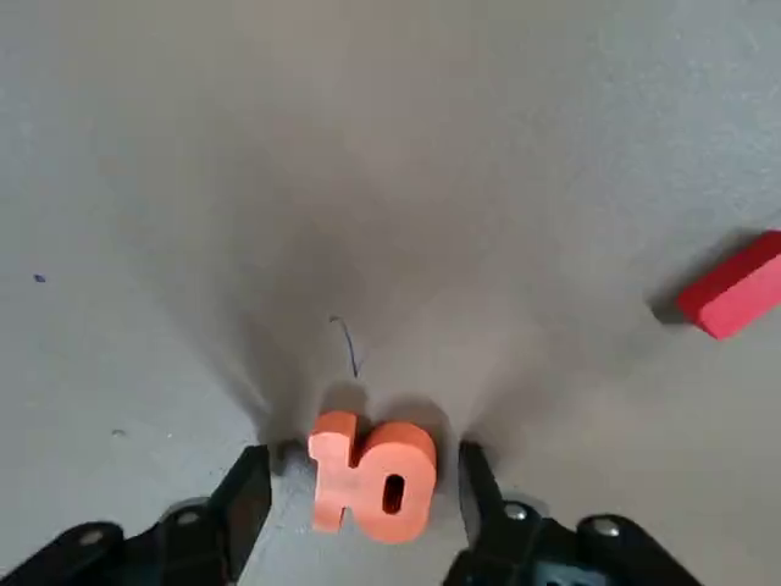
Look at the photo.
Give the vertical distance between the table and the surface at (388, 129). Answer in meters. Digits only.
0.000
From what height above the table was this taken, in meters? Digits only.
0.135
